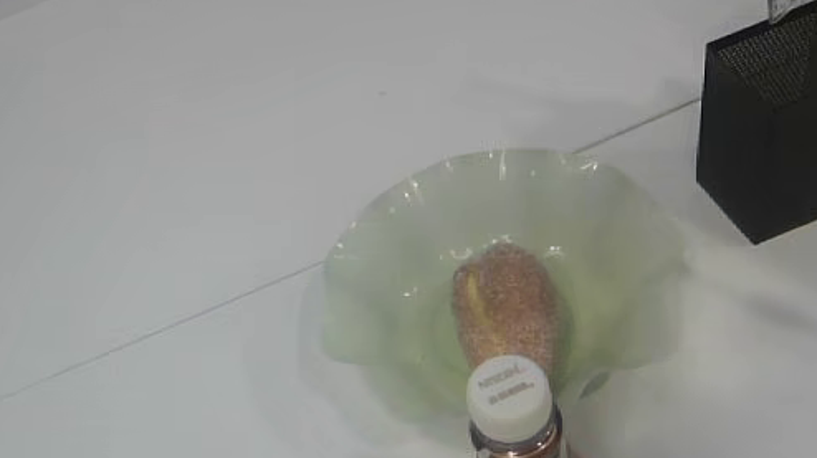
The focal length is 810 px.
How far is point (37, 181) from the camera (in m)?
0.78
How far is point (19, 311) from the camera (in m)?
0.67
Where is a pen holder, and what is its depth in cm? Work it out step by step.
Pixel: (796, 88)
Opposite edges: (784, 231), (803, 7)
Apparent size = √((803 - 784)² + (231 - 7)²) = 225 px
Physical size ≈ 13.1 cm
Depth = focal length · physical size / apparent size = 810 · 13.1 / 225 = 47.2 cm
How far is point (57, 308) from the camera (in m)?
0.66
